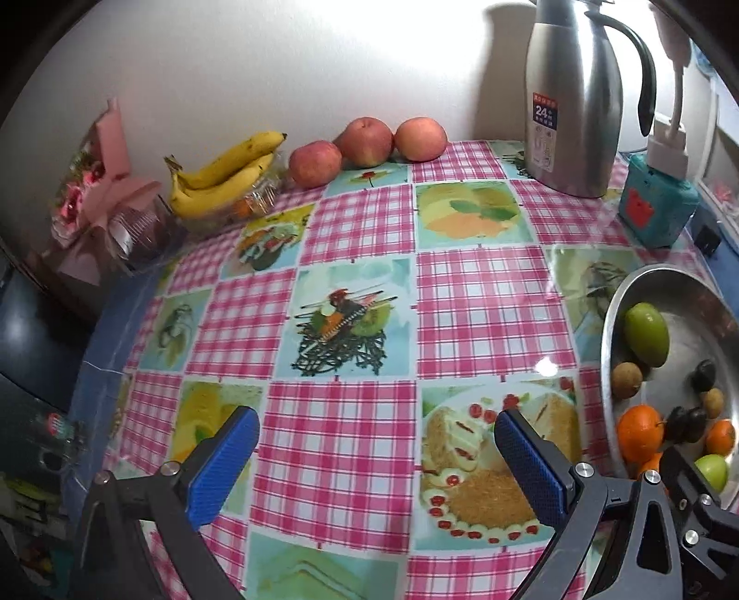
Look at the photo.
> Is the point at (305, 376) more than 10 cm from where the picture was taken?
yes
